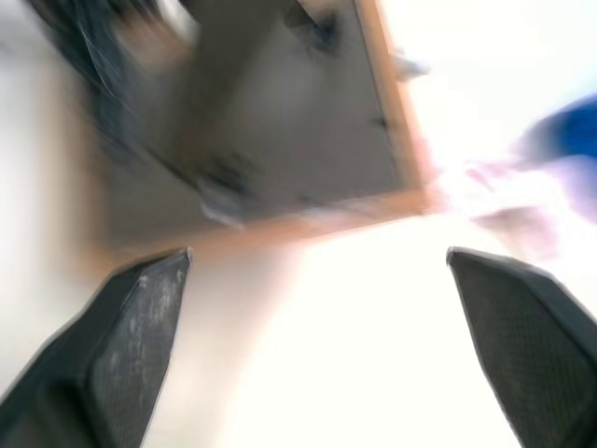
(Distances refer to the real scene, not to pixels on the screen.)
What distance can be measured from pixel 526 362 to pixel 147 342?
0.073 meters

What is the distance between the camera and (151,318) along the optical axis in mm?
75

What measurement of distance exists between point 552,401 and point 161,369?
7.5 centimetres

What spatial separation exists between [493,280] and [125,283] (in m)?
0.077

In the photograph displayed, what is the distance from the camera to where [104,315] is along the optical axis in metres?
0.063

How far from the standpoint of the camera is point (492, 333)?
0.081 m

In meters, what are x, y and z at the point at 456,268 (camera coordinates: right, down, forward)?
(0.044, 0.012, 0.099)

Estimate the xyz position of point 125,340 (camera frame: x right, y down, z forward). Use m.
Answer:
(-0.029, 0.020, 0.064)

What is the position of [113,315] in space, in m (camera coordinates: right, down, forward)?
(-0.031, 0.016, 0.063)

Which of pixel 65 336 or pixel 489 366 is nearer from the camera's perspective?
pixel 65 336

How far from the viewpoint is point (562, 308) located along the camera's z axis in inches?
2.53

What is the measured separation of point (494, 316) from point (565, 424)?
23mm

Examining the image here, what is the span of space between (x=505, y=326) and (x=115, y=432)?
7.7cm

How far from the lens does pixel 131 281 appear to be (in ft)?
0.233

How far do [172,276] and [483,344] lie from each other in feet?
0.244

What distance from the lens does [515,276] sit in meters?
0.073

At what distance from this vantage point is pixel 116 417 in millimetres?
61

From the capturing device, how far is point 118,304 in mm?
65

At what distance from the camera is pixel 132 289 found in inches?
2.70
